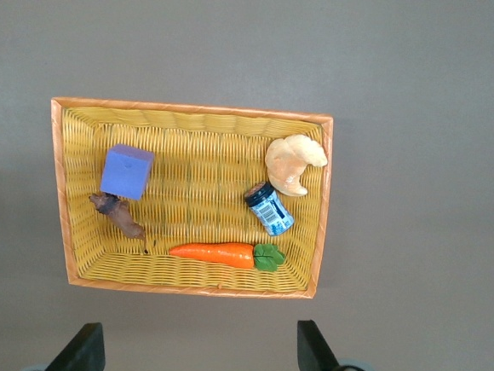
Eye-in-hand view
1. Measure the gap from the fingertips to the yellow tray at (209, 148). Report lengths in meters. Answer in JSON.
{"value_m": 0.391}
